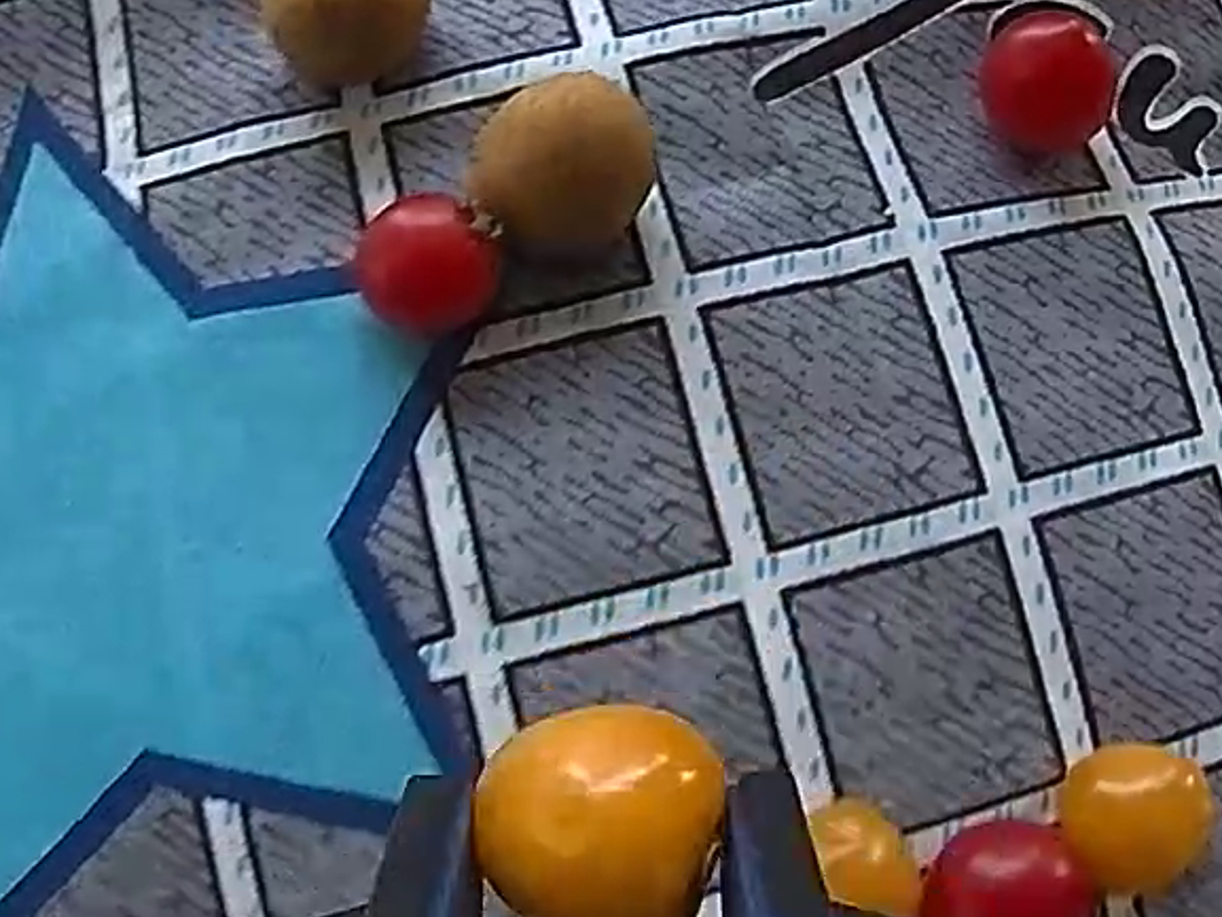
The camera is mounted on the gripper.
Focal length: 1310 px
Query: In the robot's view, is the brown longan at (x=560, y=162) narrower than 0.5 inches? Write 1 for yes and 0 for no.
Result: 0
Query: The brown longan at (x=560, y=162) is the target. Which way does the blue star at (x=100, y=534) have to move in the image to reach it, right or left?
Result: Right
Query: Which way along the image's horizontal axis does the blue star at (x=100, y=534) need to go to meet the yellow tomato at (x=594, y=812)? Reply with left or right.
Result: Right
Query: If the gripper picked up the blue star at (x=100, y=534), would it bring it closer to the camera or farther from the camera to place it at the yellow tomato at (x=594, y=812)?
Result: Closer
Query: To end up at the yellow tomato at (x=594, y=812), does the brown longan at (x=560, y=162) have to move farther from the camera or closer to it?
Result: Closer
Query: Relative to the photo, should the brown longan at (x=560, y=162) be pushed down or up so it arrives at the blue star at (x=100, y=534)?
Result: Down
